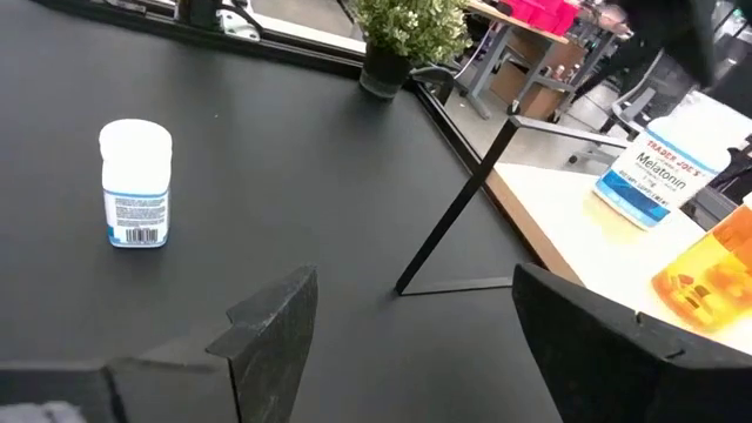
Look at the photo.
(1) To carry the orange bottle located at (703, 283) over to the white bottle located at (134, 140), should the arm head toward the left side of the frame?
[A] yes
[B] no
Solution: [A]
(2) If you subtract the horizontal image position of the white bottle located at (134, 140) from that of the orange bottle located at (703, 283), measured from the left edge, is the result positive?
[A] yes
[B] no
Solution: [A]
